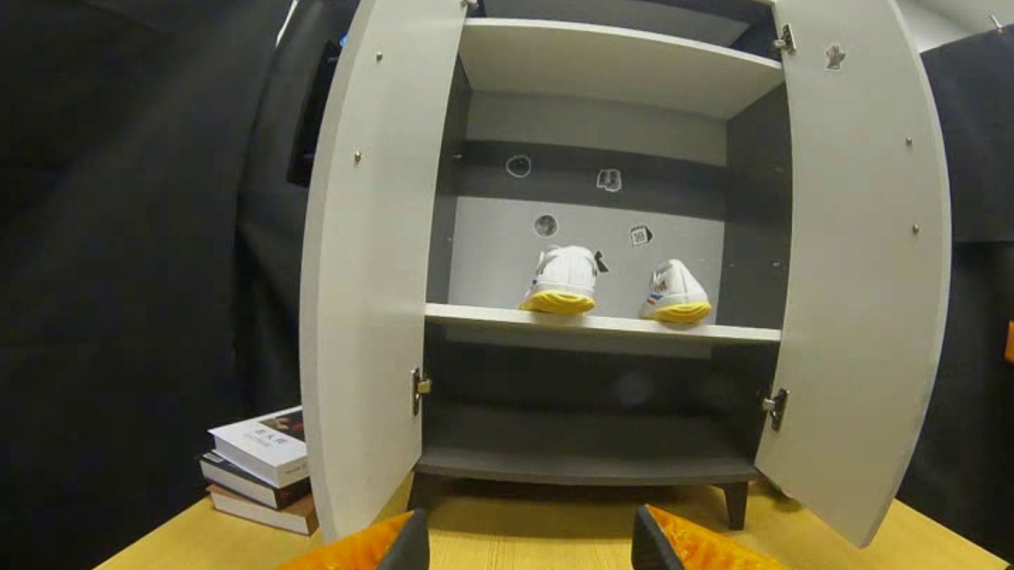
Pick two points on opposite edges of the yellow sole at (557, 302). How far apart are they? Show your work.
Real size ~ 7.5 cm
Endpoints: (523, 302), (594, 302)
Apparent size = 594 - 523 = 71 px
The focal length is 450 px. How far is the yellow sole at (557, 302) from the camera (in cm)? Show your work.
Depth = focal length * real size / apparent size = 450 * 7.5 / 71 = 47.5 cm
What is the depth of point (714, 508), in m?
0.603
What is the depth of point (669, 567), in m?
0.105
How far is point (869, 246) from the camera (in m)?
0.349
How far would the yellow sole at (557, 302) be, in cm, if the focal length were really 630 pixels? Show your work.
Depth = focal length * real size / apparent size = 630 * 7.5 / 71 = 66.5 cm
